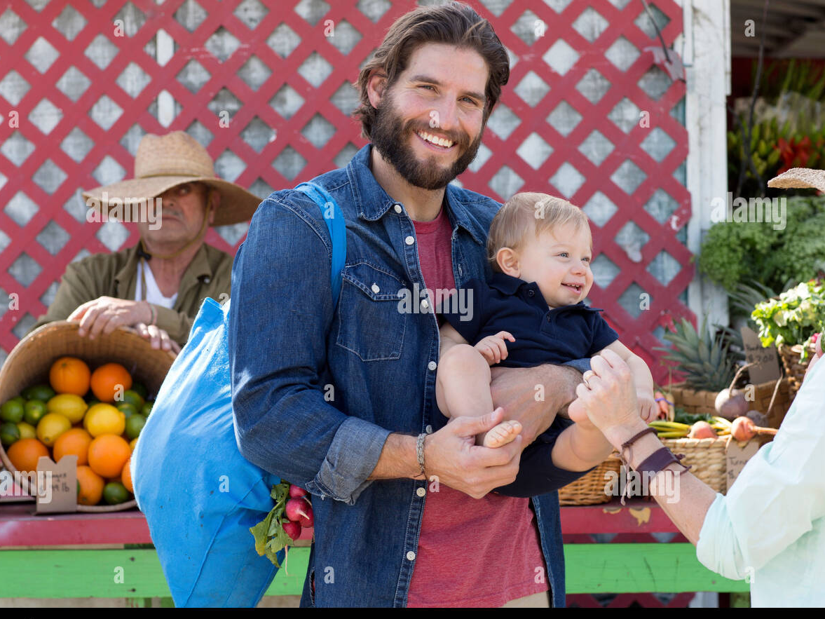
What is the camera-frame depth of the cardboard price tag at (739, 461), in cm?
276.0
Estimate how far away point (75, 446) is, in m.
2.926
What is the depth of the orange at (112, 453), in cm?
291.0
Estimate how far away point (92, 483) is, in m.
2.939
